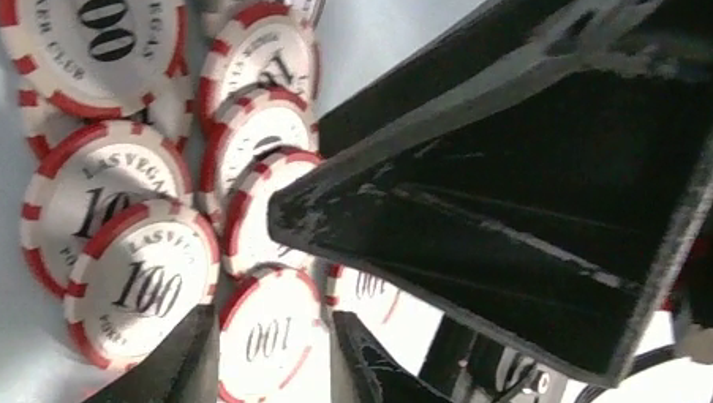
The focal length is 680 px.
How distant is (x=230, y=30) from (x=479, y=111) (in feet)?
0.199

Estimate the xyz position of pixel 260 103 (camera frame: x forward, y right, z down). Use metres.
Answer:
(0.158, -0.023, -0.023)

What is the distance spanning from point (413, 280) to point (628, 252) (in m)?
0.042

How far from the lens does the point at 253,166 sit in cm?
16.4

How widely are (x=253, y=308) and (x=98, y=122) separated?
0.064 metres

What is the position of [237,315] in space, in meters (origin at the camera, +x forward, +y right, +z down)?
(0.167, -0.030, 0.028)

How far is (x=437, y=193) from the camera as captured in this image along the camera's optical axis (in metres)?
0.136

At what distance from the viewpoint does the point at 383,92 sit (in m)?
0.171

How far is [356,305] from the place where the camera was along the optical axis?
0.212 m

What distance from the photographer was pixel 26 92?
0.121 metres

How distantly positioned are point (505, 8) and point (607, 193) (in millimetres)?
50

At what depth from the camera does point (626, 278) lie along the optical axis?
126mm

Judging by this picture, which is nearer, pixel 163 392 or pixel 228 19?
pixel 163 392

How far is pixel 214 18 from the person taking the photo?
148 mm

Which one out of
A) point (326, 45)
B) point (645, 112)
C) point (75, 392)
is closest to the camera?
point (645, 112)

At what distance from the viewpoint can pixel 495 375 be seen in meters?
0.286

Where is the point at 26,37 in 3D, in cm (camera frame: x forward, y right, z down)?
(11.6, -5.8, -2.9)

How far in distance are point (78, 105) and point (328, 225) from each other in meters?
0.057

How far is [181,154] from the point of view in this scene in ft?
0.495

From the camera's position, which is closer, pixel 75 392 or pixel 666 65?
pixel 666 65

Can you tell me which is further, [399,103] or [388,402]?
[399,103]

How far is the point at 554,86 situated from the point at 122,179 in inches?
3.28

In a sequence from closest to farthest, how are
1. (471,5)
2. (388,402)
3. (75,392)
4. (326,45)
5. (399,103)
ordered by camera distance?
1. (388,402)
2. (75,392)
3. (399,103)
4. (326,45)
5. (471,5)
